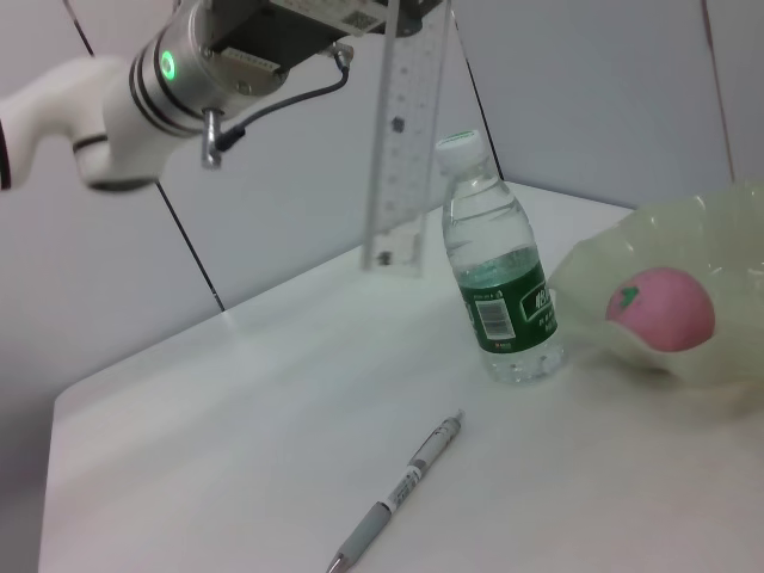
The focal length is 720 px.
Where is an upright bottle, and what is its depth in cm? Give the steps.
Location: (497, 269)
Edges: (453, 135), (534, 378)
Span in pixels = √((534 − 453)² + (378 − 135)²) = 256 px
Physical span ≈ 17.9 cm
Depth = focal length × physical span ÷ span in pixels = 720 × 17.9 ÷ 256 = 50.3 cm
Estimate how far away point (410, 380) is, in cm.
57.5
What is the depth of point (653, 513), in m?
0.373
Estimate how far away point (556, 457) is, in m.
0.436
